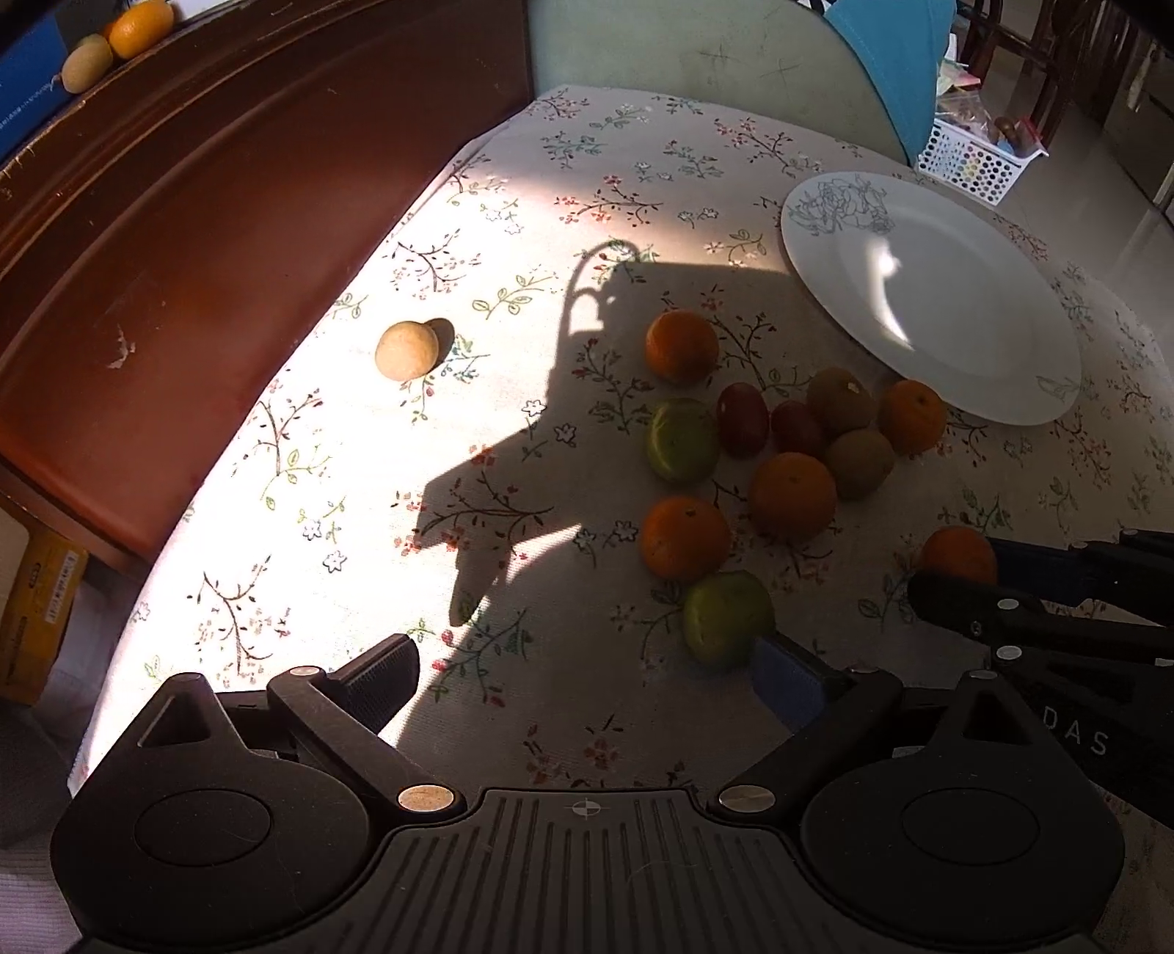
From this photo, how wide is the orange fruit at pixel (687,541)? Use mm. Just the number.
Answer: 30
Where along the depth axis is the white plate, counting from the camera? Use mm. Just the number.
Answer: 260
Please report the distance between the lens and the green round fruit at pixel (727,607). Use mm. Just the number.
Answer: 164
